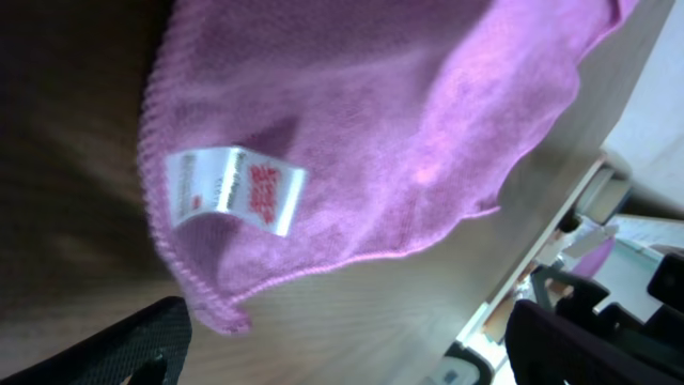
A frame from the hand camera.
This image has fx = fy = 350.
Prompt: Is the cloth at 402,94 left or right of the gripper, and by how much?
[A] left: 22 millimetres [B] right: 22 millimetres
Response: [B] right: 22 millimetres

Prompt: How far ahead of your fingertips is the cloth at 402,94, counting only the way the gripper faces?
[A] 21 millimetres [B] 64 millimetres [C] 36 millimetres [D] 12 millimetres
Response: [B] 64 millimetres

